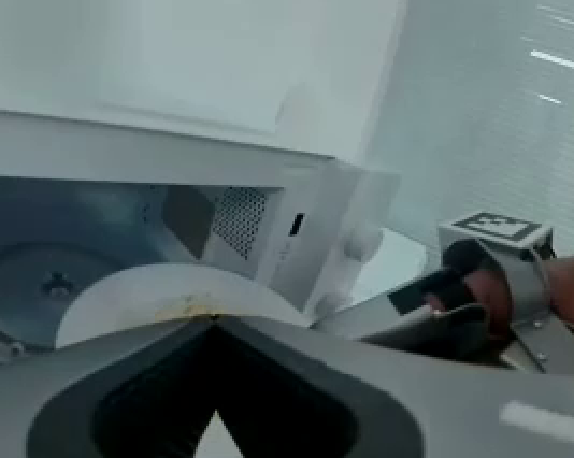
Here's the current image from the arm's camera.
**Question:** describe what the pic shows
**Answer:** A gripper is in front of an open white microwave with a white plate that has yellowish stains, and a second gripper device with a hand on it is at the right.

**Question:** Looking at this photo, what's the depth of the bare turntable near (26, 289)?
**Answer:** Measured from the camera, the bare turntable near (26, 289) is 10.5 in away.

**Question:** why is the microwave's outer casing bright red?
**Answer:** It isn't red, the microwave's casing is white.

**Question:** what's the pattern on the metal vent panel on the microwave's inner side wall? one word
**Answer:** Perforated

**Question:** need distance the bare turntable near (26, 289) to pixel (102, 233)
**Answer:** Straight-line distance, the bare turntable near (26, 289) to pixel (102, 233): 6.2 in.

